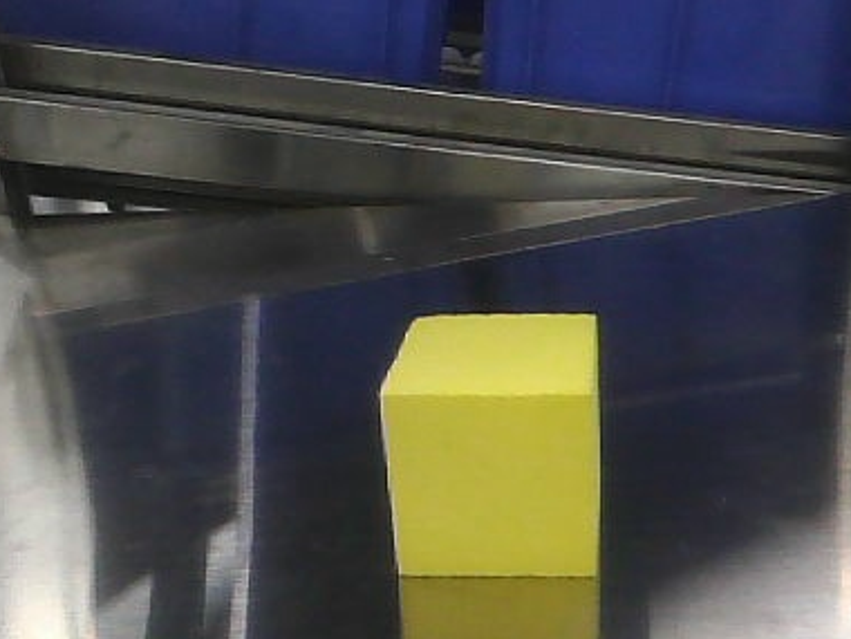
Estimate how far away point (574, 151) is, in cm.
76.5
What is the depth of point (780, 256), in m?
0.832
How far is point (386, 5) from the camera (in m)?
0.771
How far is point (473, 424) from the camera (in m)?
0.307
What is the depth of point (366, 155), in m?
0.715
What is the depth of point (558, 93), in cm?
78.3
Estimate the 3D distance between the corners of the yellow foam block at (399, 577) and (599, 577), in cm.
5.9
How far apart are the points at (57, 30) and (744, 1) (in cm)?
47.7
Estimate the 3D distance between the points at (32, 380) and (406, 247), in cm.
27.2
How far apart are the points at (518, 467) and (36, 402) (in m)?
0.568
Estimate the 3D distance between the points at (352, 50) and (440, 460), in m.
0.555
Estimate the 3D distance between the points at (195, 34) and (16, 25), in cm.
12.1
